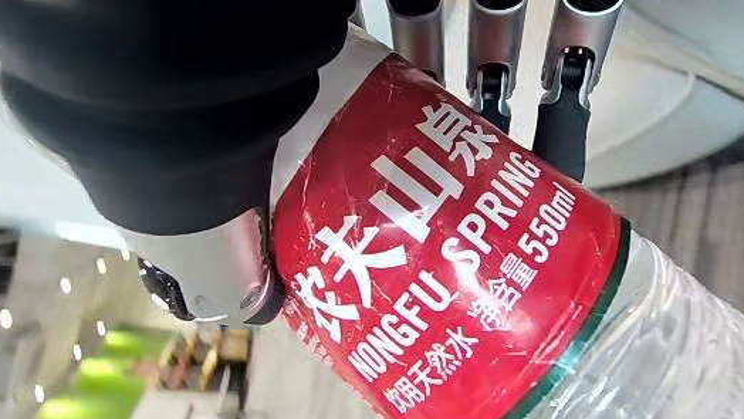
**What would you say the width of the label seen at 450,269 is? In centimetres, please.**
6.5cm

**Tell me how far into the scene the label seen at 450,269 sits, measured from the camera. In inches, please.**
3.2in

